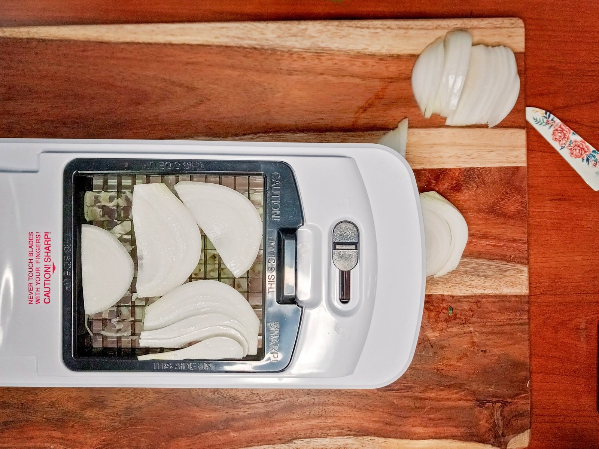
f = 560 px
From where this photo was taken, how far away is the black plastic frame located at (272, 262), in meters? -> Approximately 0.274 m.
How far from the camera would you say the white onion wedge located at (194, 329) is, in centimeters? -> Looks like 27.7 cm.
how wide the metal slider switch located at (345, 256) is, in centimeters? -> It's about 1.2 cm across.
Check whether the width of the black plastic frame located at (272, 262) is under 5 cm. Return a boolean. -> False
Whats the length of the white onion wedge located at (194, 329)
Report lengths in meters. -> 0.056 m, roughly.
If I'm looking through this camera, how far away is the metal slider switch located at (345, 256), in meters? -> Roughly 0.276 m from the viewpoint.
